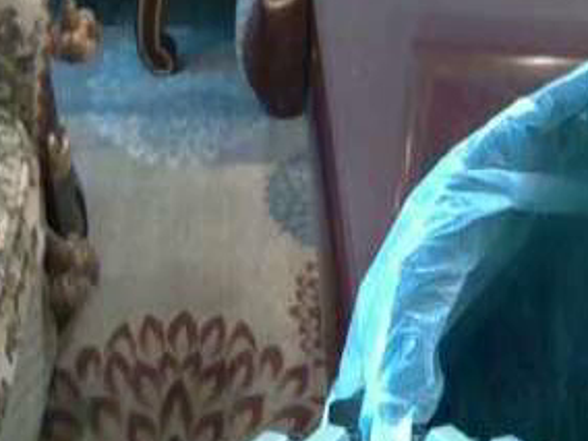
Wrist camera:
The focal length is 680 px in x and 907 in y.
<question>distance camera pixel [402, 50]
No need to be exact. Tell me briefly.</question>
<answer>Maybe 870 millimeters.</answer>
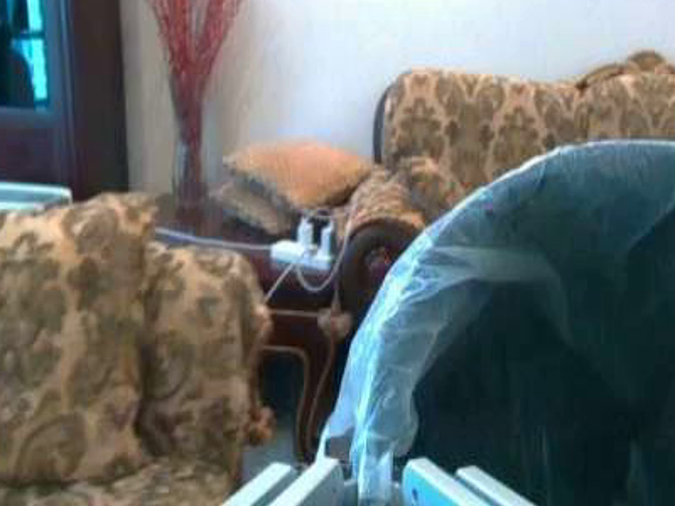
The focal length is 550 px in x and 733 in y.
<question>distance camera pixel [483, 56]
No need to be exact. Tell me briefly.</question>
<answer>Maybe 2222 millimeters.</answer>
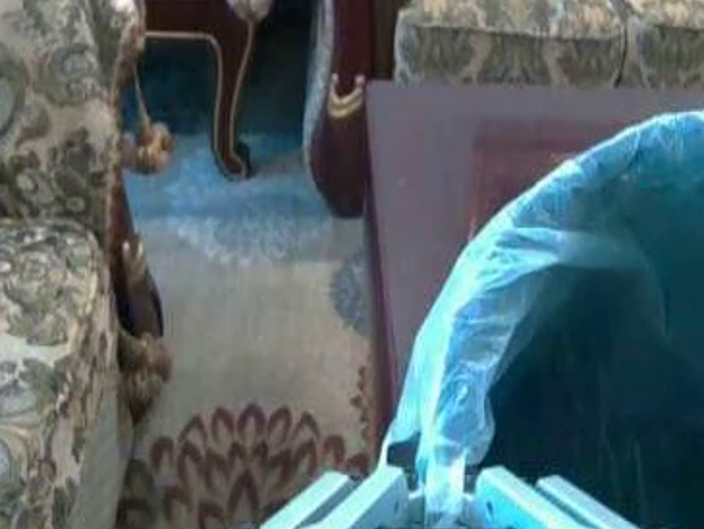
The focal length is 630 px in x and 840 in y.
<question>distance camera pixel [164, 0]
No need to be exact. Tell me briefly.</question>
<answer>Maybe 1398 millimeters.</answer>
